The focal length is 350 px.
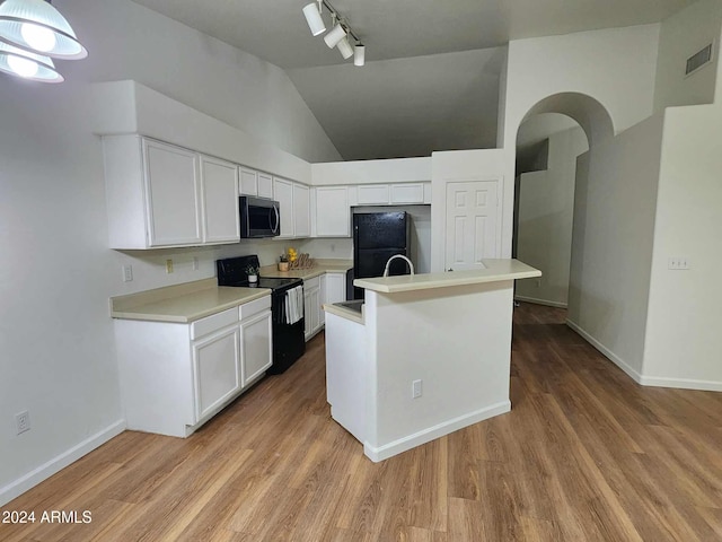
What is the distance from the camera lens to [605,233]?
3.96 metres

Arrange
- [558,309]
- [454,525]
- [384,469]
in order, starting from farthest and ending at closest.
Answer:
[558,309], [384,469], [454,525]

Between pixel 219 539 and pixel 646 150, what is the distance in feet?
14.1

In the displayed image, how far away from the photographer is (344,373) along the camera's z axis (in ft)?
8.04

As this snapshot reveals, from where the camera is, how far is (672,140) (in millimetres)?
2918

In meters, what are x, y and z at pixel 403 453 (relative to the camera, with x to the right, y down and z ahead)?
(0.27, 1.16, 2.24)

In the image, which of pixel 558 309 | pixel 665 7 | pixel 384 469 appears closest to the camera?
pixel 384 469

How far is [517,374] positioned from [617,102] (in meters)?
3.10

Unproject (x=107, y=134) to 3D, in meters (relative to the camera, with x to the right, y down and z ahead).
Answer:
(-1.65, -0.89, 2.29)

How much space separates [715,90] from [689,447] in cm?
276

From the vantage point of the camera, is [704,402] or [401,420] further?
[704,402]

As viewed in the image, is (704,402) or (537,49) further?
(537,49)

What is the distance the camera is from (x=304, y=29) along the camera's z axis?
3.46 meters

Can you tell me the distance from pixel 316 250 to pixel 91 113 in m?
3.69

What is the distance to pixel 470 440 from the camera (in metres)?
2.37

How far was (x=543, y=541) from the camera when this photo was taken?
160 cm

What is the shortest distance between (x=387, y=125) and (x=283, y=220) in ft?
9.53

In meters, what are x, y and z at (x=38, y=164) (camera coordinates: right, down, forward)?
(-1.82, -0.60, 1.98)

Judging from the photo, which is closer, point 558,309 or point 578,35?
point 578,35

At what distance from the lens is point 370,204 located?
504 centimetres

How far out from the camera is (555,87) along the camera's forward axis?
3885 mm

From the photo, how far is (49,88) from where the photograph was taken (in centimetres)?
202

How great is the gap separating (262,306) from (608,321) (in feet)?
12.1
